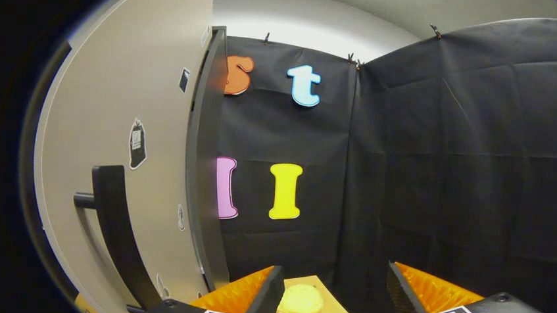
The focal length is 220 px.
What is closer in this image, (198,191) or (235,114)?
(198,191)

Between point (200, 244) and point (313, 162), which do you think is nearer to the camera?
point (200, 244)

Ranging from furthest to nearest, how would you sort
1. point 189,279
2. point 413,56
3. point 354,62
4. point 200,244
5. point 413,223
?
point 354,62 → point 413,56 → point 413,223 → point 200,244 → point 189,279

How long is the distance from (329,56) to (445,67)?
61.0 centimetres

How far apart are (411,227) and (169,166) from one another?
71.1 centimetres

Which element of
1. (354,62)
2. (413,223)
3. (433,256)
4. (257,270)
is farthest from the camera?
(354,62)

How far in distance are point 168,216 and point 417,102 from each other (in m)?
0.803

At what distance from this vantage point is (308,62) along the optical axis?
36.70 inches

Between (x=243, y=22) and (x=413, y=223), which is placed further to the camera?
(x=243, y=22)

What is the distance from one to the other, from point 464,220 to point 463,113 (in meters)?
0.372

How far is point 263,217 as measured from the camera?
0.838m

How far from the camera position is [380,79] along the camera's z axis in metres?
0.814

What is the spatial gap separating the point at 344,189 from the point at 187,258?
798 millimetres

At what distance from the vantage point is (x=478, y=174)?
14.85 inches

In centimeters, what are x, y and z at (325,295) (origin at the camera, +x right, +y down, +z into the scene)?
(12.7, 53.3, 55.6)

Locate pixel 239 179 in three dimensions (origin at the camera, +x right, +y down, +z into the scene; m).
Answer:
(-0.157, 0.101, 0.825)

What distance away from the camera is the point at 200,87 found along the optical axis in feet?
1.098

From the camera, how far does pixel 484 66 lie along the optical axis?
353mm

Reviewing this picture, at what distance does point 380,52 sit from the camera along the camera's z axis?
1101 mm

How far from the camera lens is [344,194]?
3.031ft

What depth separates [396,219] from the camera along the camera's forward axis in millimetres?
629

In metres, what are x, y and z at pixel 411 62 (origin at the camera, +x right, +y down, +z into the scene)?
(0.496, -0.449, 0.644)

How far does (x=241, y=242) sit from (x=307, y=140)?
1.867 ft
